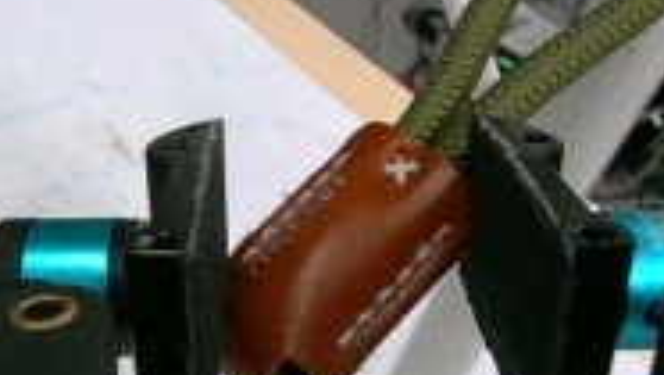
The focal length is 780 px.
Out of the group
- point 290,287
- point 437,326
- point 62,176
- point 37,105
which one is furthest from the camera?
point 37,105

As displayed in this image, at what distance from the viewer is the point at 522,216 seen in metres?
0.095

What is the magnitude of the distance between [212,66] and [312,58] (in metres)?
0.068

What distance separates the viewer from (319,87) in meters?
0.438

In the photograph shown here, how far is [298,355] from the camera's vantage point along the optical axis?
9.9 cm

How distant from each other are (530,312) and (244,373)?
0.037m

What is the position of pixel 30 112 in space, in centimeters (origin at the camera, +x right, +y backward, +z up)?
(-14.3, -36.0, 3.5)

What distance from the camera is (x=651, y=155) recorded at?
1.587 metres

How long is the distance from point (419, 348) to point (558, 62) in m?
0.117

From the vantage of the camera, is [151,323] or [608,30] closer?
[151,323]

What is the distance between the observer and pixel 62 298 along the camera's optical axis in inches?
2.91

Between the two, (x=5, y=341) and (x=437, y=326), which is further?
(x=437, y=326)

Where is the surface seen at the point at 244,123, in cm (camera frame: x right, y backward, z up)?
(-4.5, -39.6, 3.2)

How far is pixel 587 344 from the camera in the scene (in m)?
0.084

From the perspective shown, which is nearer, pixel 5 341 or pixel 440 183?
pixel 5 341

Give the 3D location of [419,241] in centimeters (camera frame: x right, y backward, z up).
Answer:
(1.2, -10.7, -0.7)

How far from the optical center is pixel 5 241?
87 mm

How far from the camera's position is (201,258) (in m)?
0.088

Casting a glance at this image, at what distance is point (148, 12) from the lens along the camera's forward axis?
0.453 metres

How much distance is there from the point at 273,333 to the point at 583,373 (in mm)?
38

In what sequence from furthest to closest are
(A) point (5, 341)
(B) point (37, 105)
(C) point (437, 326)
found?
1. (B) point (37, 105)
2. (C) point (437, 326)
3. (A) point (5, 341)
